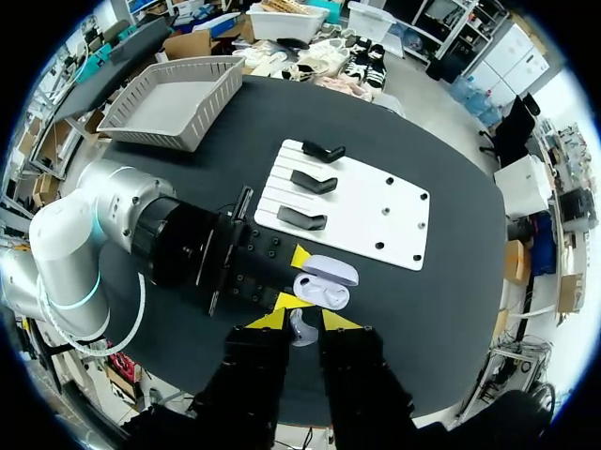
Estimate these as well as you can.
> So how far away from us is the point at (455, 172) in this picture? Round it. Say it as you would aloud.
Thirty-seven centimetres.
> From where this photo was taken, how far away is the white board at (376, 201)? Round it. Say it as you would aloud.
Thirty-two centimetres.
> At what distance from the camera does the point at (378, 325) appear? Round it. Say it as you would aloud.
Twenty-nine centimetres.
> Could you estimate how far the point at (167, 212) is from the camera? Round it. Say it as you would aloud.
Eleven centimetres.
> Estimate depth: the point at (352, 219). Round it. Say it as you would aloud.
Thirty-one centimetres.
